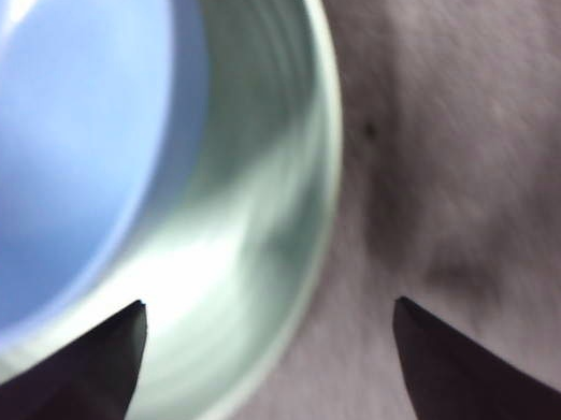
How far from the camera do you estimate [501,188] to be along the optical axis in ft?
0.424

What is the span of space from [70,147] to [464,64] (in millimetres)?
128

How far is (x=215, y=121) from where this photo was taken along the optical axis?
152mm

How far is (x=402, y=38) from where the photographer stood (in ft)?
0.442

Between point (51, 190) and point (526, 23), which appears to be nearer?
point (526, 23)

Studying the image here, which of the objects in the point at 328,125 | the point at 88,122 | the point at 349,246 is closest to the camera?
the point at 328,125

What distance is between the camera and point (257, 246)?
5.75 inches

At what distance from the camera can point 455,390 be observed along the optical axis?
0.090 meters

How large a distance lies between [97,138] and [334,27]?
0.282 ft

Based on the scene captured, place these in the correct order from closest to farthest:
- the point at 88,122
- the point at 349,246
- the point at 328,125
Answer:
the point at 328,125 < the point at 349,246 < the point at 88,122

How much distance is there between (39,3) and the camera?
0.166m

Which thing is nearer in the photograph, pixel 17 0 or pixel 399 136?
pixel 399 136

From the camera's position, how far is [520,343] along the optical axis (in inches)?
5.12

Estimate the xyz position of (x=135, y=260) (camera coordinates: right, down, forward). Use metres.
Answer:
(-0.048, 0.017, 0.160)

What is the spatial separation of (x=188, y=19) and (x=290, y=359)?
10.3 cm

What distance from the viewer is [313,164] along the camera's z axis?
13.8 cm

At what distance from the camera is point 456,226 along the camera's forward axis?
13.3 cm

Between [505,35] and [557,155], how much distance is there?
0.033m

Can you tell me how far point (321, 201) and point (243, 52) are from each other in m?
0.056

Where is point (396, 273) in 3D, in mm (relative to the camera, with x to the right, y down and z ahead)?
(33, 18, 139)

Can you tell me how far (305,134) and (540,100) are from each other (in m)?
0.061

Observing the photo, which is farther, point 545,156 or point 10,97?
point 10,97

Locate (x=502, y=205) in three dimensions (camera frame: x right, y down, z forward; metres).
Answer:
(0.058, -0.001, 0.129)
